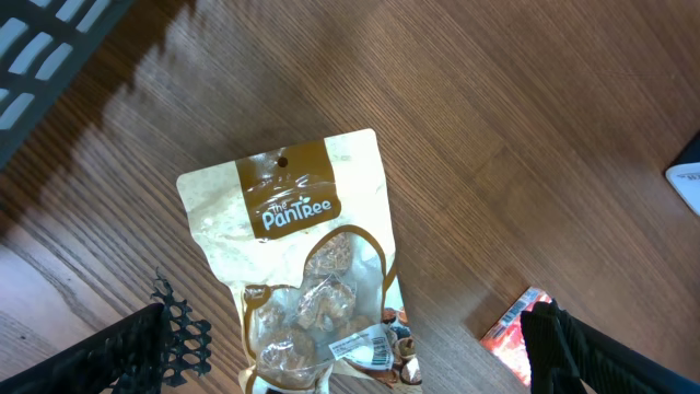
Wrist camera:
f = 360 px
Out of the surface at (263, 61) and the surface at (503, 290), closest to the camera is the surface at (263, 61).
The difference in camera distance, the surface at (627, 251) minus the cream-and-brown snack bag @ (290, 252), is 93 millimeters.
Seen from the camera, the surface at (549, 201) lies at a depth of 338 millimeters.
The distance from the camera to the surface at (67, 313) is 265 millimeters.
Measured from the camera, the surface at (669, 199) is 366 millimeters away.
